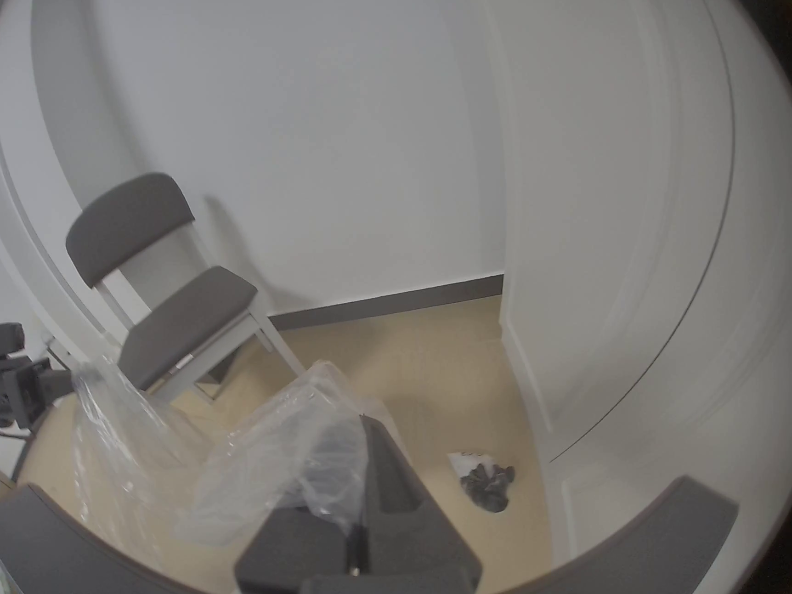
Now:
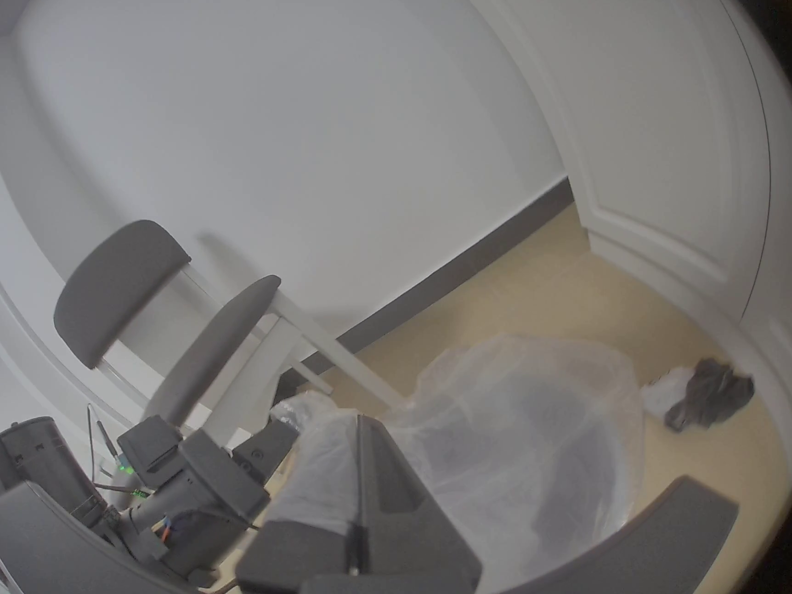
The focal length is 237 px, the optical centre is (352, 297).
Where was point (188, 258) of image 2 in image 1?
[192, 218]
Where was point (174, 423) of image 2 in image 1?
[171, 365]
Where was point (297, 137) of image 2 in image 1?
[313, 153]
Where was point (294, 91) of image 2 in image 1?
[326, 112]
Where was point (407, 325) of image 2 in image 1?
[346, 323]
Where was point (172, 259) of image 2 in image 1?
[179, 216]
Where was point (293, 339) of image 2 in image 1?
[252, 330]
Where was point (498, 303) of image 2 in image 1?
[413, 342]
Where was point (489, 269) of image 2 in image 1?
[424, 311]
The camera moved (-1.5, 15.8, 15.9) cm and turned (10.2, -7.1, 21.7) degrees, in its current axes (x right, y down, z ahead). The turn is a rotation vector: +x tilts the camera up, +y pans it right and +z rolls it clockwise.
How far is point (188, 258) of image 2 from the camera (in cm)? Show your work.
Match in image 1: (192, 218)
Lens distortion: too large to triangulate
Estimated depth ≈ 54.2 cm
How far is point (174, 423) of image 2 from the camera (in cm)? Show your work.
Match in image 1: (171, 365)
Lens distortion: too large to triangulate
Estimated depth ≈ 20.0 cm
